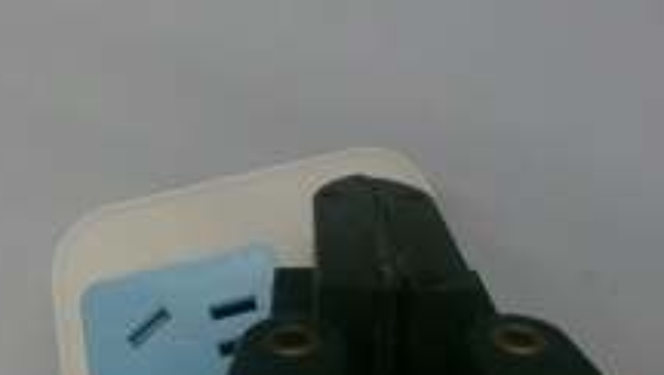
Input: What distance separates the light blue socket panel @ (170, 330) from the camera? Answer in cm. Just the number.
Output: 11.0
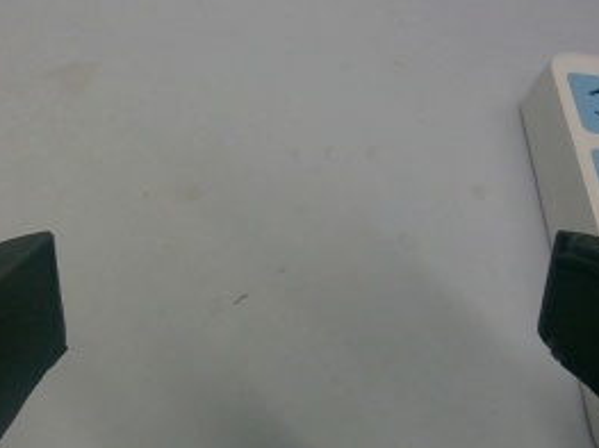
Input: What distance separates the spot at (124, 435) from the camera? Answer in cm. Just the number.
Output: 15.1
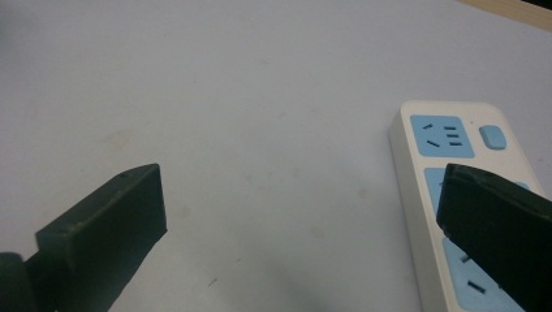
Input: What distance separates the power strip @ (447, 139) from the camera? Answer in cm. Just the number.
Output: 18.2
